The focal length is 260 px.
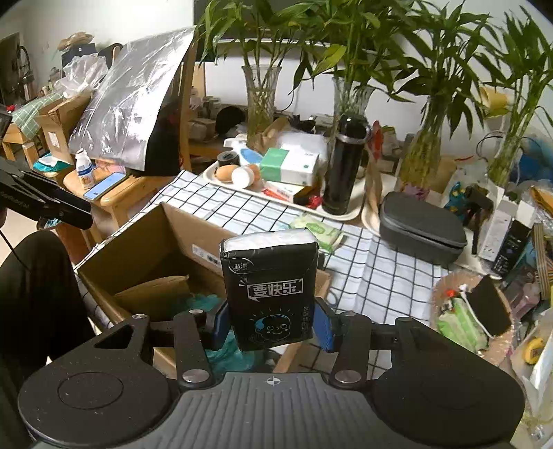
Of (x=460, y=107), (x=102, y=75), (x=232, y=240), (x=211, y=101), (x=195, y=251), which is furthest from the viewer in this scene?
(x=211, y=101)

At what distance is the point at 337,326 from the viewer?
92mm

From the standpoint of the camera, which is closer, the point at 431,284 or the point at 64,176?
the point at 431,284

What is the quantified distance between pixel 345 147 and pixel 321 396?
20.54 inches

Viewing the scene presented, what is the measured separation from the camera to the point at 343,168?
0.533 meters

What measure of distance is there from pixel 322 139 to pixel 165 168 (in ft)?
1.762

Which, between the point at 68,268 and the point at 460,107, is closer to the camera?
the point at 68,268

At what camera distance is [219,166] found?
2.382ft

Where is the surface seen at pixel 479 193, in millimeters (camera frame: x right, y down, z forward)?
(498, -114, 474)

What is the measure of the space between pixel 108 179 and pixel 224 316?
86.5 centimetres

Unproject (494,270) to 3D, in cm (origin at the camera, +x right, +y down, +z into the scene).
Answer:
(55.9, 7.7, 47.3)

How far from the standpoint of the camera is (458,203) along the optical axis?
56.5cm

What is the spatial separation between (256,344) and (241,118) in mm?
1109

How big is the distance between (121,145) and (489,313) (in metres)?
1.102

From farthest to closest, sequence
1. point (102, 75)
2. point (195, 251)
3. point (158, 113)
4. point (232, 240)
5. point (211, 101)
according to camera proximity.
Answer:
1. point (211, 101)
2. point (102, 75)
3. point (158, 113)
4. point (195, 251)
5. point (232, 240)

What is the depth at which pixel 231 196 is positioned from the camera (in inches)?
25.66

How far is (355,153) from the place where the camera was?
503mm

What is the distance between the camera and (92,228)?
100.2 centimetres

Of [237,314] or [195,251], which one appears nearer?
[237,314]

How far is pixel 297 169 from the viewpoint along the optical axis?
59.6 centimetres

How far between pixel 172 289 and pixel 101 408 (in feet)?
0.919

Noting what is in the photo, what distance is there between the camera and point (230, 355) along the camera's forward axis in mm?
286

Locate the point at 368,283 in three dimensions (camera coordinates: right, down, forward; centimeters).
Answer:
(18.3, 8.3, 47.1)
